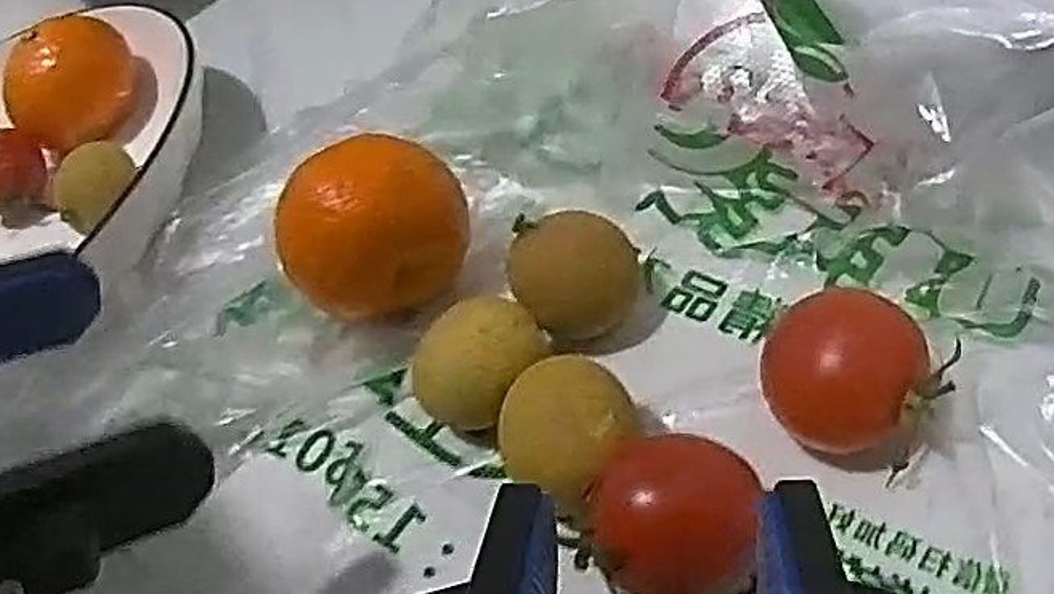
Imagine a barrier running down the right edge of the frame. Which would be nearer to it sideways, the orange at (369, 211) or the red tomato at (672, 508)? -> the red tomato
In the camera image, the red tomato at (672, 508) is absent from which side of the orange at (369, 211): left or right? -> left
